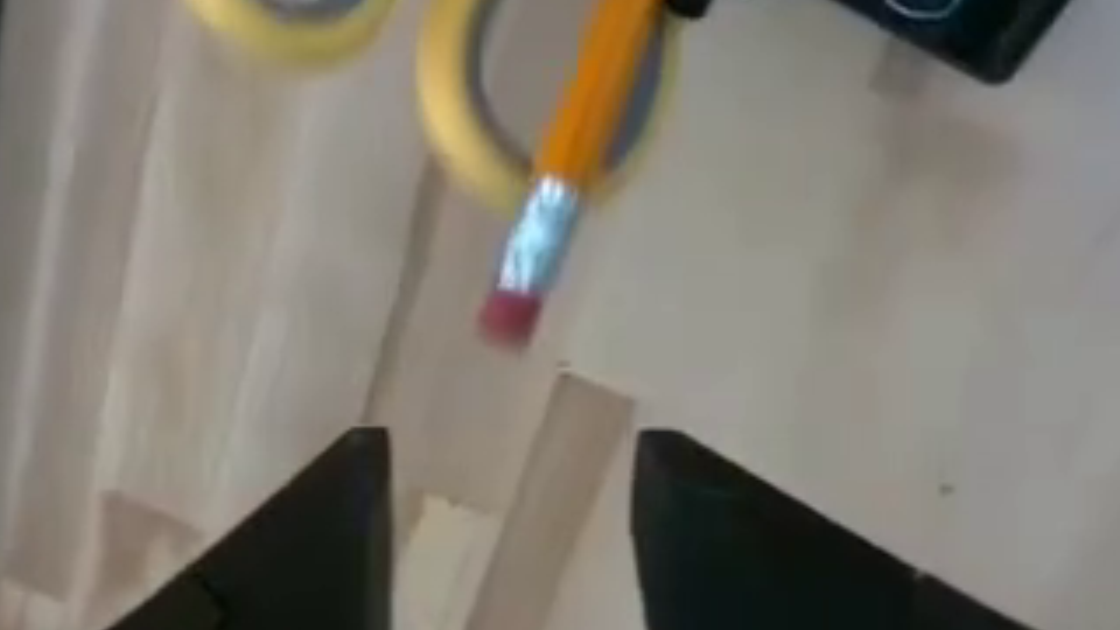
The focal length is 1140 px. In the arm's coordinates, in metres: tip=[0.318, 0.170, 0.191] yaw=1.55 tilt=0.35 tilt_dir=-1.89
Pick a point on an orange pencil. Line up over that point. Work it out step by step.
Orange pencil: pixel (568, 162)
Spot straight below the gripper: (705, 183)
Gap right in the picture ≈ -0.005 m
Gap up in the picture ≈ 0.025 m
Picture right, in the arm's axes = (cos(yaw), sin(yaw)) = (cos(1.55), sin(1.55)) = (0.021, 1.000)
Picture up, in the arm's axes = (-sin(yaw), cos(yaw)) = (-1.000, 0.021)
Move = gap right × picture right + gap up × picture up = -0.005 × (0.021, 1.000) + 0.025 × (-1.000, 0.021) = (-0.025, -0.004) m
New position = tip + move = (0.318, 0.170) + (-0.025, -0.004) = (0.293, 0.166) m
Distance to move = √((-0.025)² + (-0.004)²) = 0.025 m
Lined up already (within 0.02 m)? 0.025 ≥ 0.02, so no
